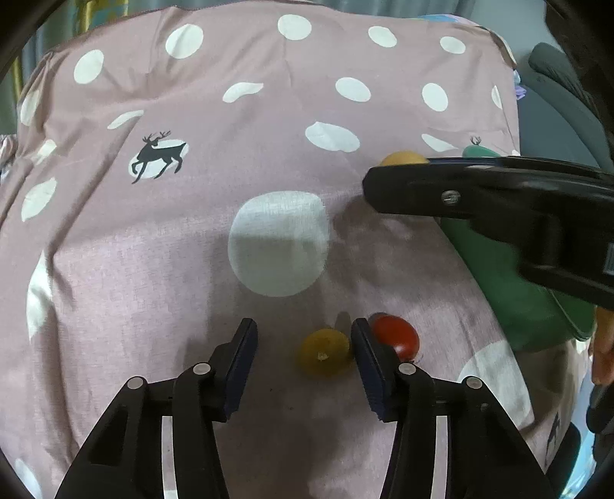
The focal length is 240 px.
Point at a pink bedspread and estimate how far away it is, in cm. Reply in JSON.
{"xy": [191, 250], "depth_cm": 12.6}
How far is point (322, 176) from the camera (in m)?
0.203
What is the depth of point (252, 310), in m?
0.132
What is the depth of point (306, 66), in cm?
32.0
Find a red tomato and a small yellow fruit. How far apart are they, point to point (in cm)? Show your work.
Red tomato: pixel (397, 336), depth ~ 11.3 cm
Small yellow fruit: pixel (324, 351), depth ~ 10.4 cm
Difference in the image plane ~ 3.9 cm
Depth difference = 11.3 - 10.4 = 0.9 cm
Straight-line distance = sqrt(difference in the image plane**2 + depth difference**2) = sqrt(3.9**2 + 0.9**2) = 4.0 cm
